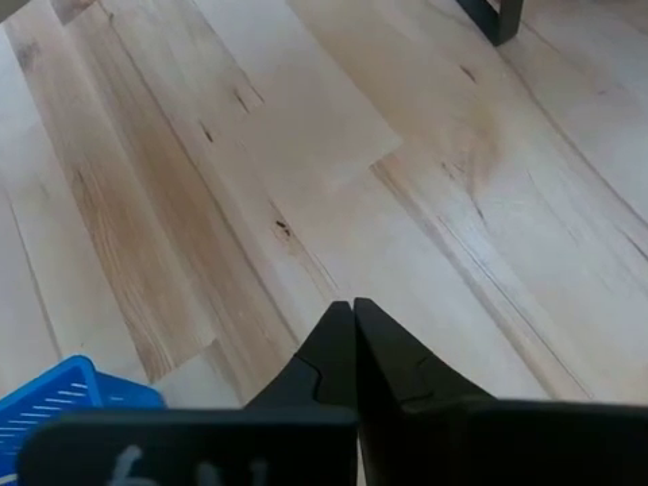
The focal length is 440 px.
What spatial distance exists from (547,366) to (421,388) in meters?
0.15

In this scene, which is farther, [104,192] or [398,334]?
[104,192]

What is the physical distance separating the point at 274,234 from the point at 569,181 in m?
0.14

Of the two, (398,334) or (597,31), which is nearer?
(398,334)

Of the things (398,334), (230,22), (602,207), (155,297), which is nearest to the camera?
(398,334)

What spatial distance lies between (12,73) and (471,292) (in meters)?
0.36

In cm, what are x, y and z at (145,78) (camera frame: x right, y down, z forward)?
(-11.8, -10.8, 28.0)

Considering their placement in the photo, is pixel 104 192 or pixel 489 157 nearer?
pixel 489 157

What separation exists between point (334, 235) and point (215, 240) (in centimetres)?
6.7

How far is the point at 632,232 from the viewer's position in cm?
18.8

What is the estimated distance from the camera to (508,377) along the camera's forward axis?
18.5 cm

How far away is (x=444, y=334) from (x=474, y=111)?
0.11 metres

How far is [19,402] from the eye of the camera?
0.545ft

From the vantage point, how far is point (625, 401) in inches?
6.82

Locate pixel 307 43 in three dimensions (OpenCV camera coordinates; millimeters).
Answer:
(-10, -116, 254)

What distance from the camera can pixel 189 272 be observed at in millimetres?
235

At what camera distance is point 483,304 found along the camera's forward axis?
0.639ft

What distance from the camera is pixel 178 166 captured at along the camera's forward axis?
0.836 ft

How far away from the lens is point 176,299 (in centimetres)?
23.3

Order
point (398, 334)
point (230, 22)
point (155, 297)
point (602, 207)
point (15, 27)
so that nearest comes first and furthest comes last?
point (398, 334) → point (602, 207) → point (155, 297) → point (230, 22) → point (15, 27)

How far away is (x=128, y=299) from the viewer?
240mm

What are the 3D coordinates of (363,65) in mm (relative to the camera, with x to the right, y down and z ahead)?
(21, -97, 240)

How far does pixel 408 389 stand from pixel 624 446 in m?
0.03
